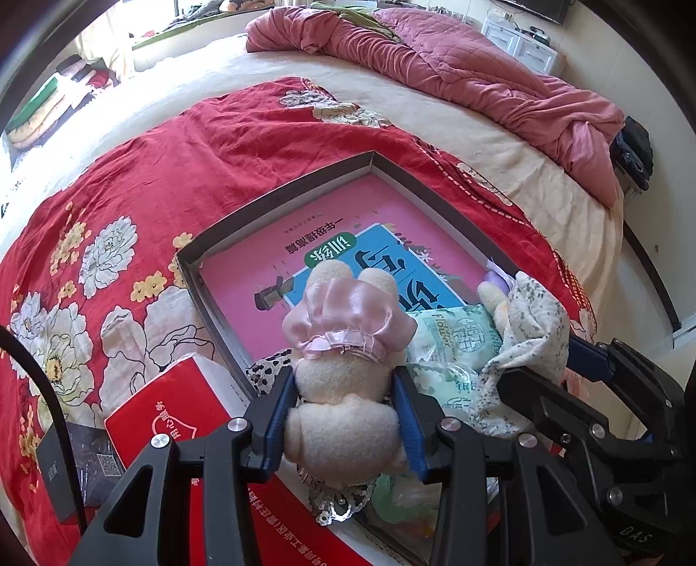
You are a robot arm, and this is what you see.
<question>In this image, which is closer: pixel x=569, y=380 or pixel x=504, y=242? Answer in JSON.</question>
<answer>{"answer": "pixel x=569, y=380"}</answer>
<question>Any idea how far pixel x=504, y=242 is from pixel x=292, y=387 (mm)? Answer in JSON.</question>
<answer>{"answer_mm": 263}</answer>
<question>Find the depth of pixel x=559, y=327. (in mm) Answer in JSON.</question>
<answer>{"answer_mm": 92}</answer>
<question>Tell me the distance from the viewpoint to pixel x=153, y=142. (in mm) Answer in JSON.</question>
<answer>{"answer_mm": 304}</answer>
<question>How much distance separates the camera from pixel x=367, y=217 (mm)? Answer in JSON.</question>
<answer>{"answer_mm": 246}</answer>
<question>What's the depth of pixel x=292, y=387 in this frame (mm)? Answer in JSON.</question>
<answer>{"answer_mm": 104}</answer>
